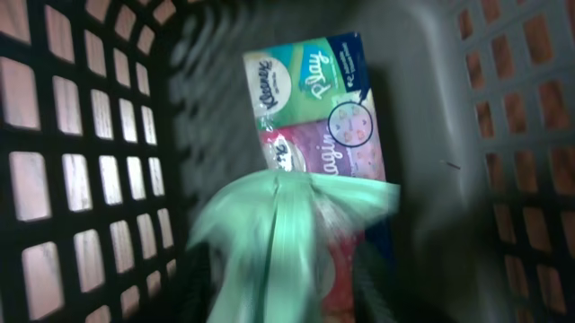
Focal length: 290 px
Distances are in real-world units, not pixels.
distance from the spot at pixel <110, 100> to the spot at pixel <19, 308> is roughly 11 cm
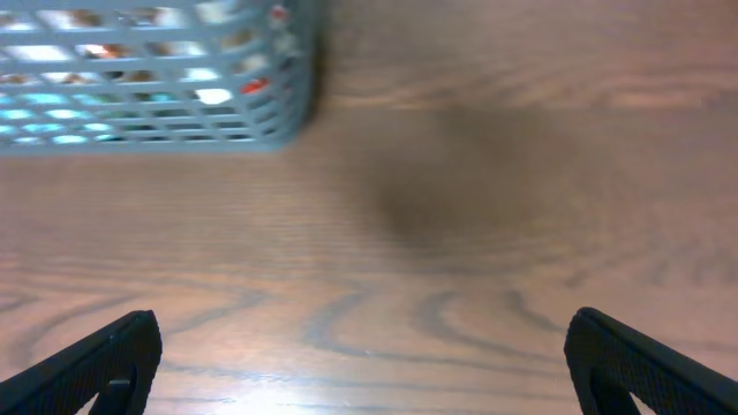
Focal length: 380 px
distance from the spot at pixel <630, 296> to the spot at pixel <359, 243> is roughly 24 cm
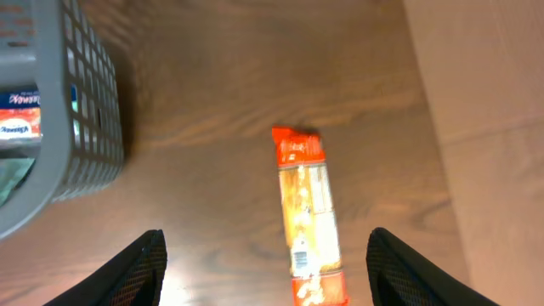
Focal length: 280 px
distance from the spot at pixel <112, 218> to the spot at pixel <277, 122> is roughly 32 cm
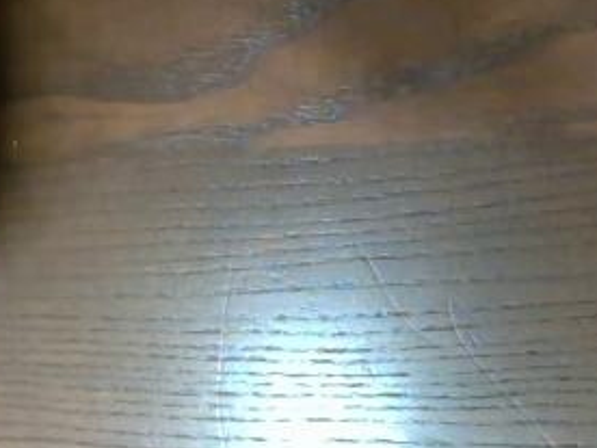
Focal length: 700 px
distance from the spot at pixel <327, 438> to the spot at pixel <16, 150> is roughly 12 cm
